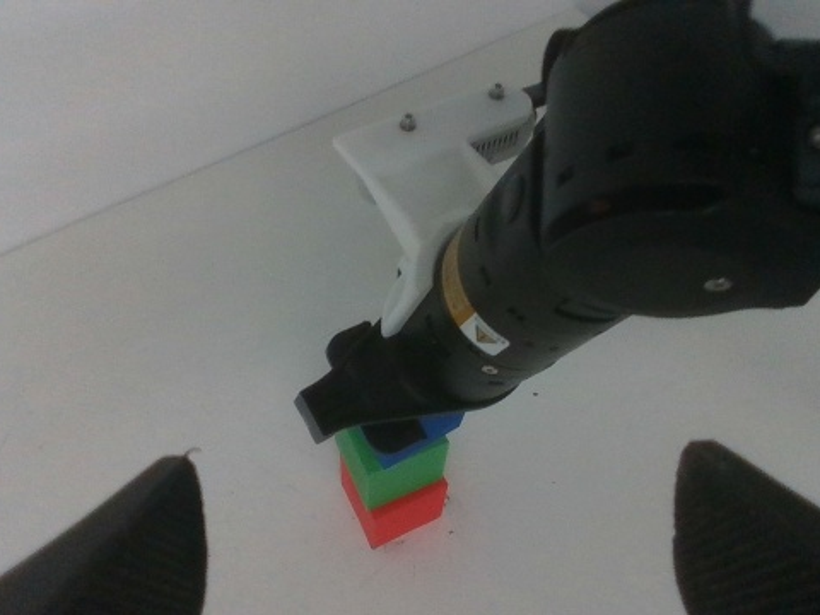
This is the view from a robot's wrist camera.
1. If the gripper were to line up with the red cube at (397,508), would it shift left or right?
left
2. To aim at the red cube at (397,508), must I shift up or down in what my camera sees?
down
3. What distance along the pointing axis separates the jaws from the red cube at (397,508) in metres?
0.277m
